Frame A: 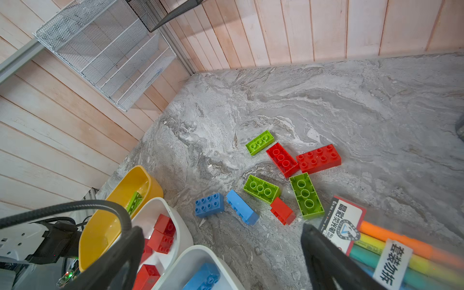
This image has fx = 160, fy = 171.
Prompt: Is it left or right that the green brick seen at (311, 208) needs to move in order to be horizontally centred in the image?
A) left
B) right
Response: A)

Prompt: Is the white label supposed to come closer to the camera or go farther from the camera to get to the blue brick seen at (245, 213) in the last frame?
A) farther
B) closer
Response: A)

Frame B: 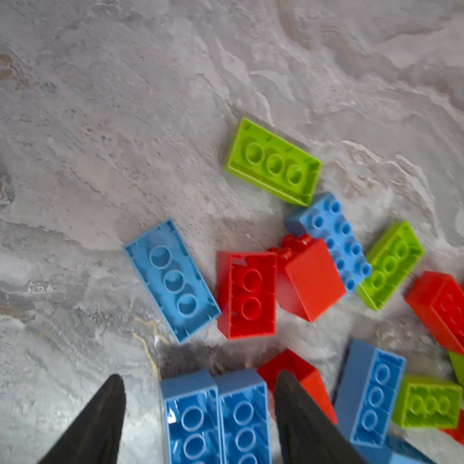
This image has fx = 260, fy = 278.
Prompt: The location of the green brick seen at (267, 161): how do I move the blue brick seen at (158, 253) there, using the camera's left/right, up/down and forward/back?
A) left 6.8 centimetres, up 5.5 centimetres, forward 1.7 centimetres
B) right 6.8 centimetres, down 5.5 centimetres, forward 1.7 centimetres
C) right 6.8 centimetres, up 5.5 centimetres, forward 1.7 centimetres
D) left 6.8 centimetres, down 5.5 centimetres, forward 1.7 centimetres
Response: C)

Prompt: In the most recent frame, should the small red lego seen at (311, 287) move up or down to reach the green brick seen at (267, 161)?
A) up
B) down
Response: A)

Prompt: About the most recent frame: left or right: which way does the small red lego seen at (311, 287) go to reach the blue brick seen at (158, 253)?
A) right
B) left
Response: B)

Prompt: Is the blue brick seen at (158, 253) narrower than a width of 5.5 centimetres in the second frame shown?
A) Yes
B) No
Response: A)

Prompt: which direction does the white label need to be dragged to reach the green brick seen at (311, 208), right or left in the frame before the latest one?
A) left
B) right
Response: A)

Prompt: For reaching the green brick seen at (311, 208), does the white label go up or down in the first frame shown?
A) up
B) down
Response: A)

